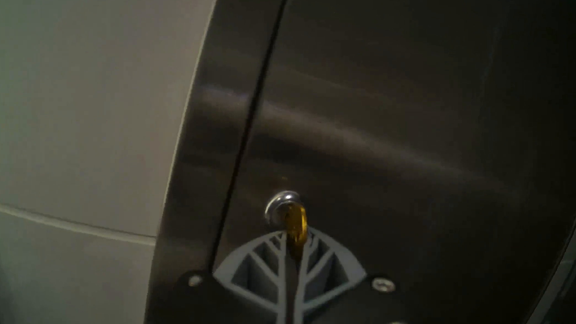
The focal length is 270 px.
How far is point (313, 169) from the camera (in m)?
0.115
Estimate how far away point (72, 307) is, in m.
0.092
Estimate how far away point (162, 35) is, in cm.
8.3
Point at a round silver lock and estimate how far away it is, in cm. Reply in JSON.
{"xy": [280, 205], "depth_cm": 11.4}
